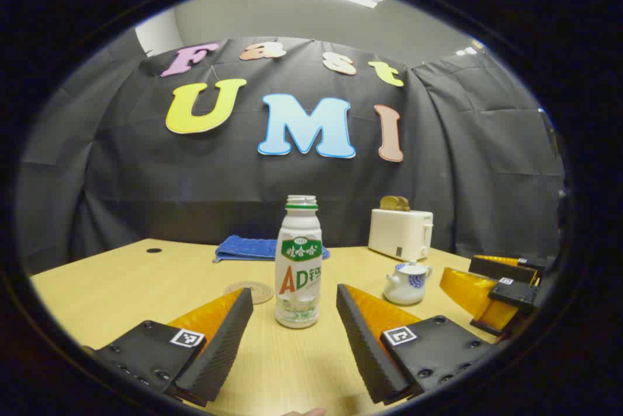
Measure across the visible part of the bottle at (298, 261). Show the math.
Physical size ≈ 5.9 cm
Edge pixels: (275, 260), (321, 262)
Apparent size = sqrt((321 - 275)^2 + (262 - 260)^2) = 46 px
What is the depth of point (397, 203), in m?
0.546
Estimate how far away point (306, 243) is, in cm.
21.9
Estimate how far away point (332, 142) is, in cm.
66.6
